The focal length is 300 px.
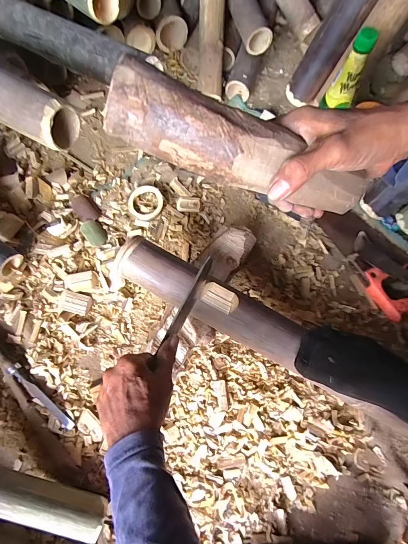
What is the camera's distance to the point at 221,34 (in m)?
0.688

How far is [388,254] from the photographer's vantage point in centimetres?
60.2

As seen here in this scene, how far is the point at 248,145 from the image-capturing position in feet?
0.916

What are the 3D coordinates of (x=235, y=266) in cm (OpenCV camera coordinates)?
(5.4, -0.5, 54.1)

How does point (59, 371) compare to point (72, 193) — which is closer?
point (59, 371)

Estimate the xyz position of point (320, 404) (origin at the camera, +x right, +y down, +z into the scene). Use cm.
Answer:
(20.1, 23.6, 51.8)

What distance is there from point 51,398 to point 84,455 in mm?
109

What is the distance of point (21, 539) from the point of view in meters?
0.402

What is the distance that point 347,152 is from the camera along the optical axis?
0.273 meters

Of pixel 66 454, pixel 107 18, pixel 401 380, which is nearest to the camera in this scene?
pixel 401 380

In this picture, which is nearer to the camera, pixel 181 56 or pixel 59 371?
pixel 59 371

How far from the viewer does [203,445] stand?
0.477m

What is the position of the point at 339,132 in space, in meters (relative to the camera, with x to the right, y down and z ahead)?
(0.115, -0.117, 0.277)

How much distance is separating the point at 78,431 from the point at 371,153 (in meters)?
0.548

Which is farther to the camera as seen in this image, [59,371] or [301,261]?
[301,261]

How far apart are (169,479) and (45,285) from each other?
16.96 inches

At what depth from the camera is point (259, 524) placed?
443mm

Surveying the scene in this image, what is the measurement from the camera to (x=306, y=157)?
274 mm

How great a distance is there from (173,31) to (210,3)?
11.4 cm

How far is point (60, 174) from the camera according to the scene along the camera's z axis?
0.642 metres

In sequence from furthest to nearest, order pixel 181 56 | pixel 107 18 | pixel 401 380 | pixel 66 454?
pixel 181 56, pixel 107 18, pixel 66 454, pixel 401 380

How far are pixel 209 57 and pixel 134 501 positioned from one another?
772 mm

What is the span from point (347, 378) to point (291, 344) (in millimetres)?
86
